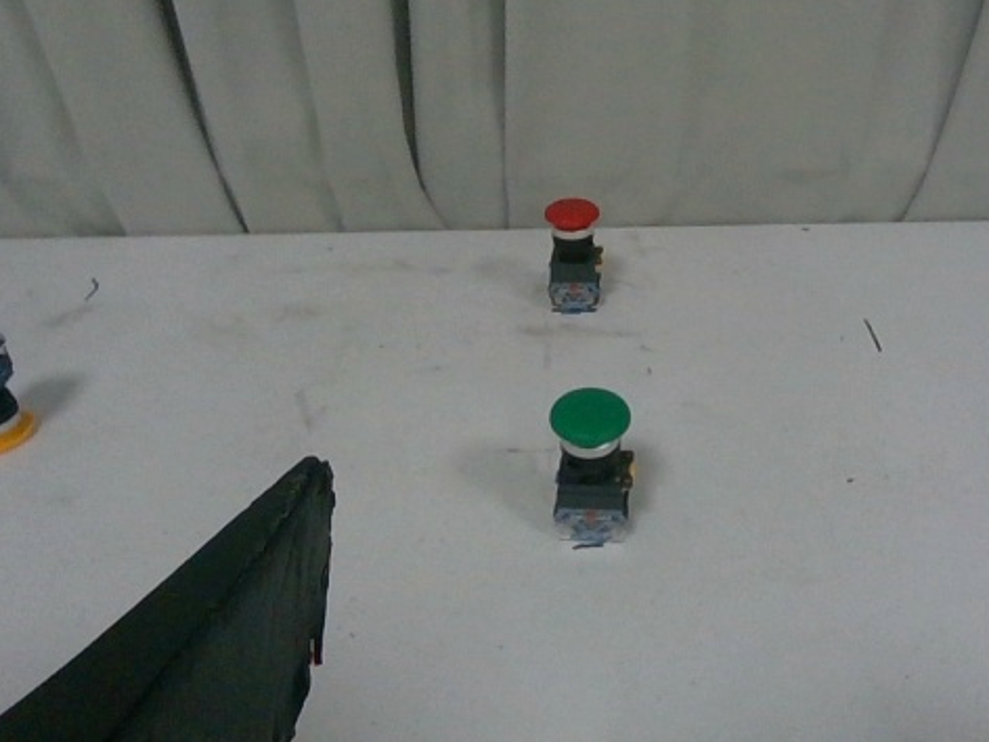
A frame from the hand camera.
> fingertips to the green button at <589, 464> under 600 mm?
Yes
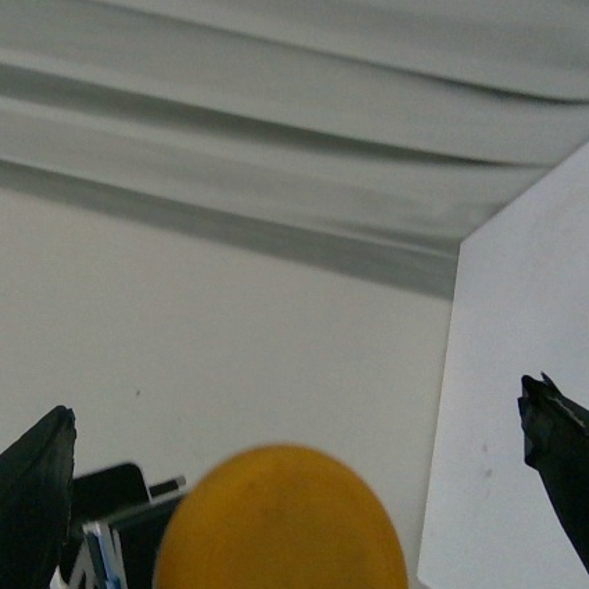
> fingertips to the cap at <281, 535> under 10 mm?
No
